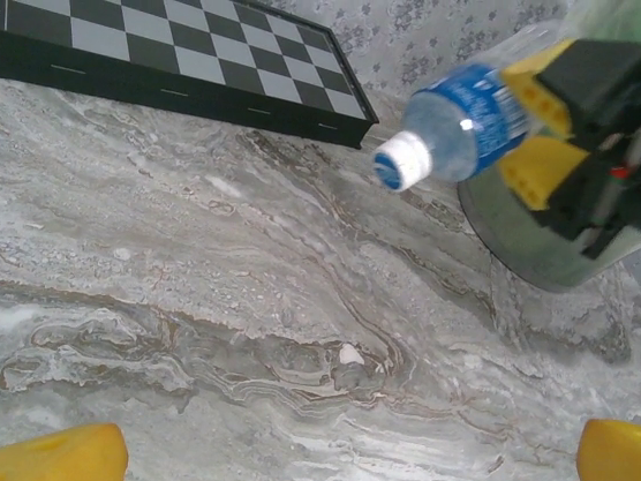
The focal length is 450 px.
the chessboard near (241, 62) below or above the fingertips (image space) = Above
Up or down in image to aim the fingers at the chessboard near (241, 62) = Up
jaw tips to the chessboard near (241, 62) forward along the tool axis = 41.1cm
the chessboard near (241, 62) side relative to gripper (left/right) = Left
